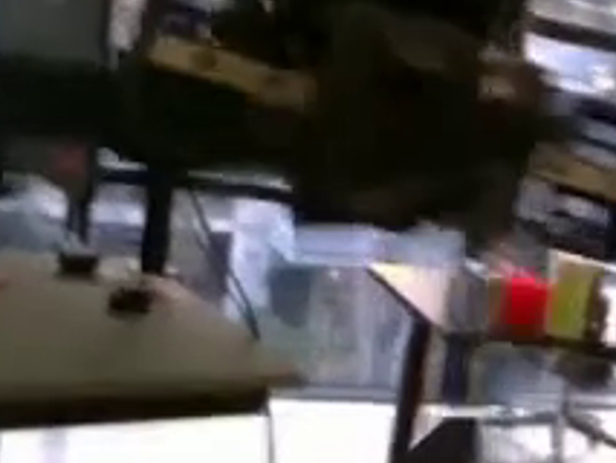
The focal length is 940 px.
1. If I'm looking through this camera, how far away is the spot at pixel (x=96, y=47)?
roughly 105.7 centimeters
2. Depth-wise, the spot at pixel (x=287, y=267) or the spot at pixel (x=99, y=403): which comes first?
the spot at pixel (x=99, y=403)
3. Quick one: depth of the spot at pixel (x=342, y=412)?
roughly 393.3 centimeters
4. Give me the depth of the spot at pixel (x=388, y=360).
roughly 401.0 centimeters
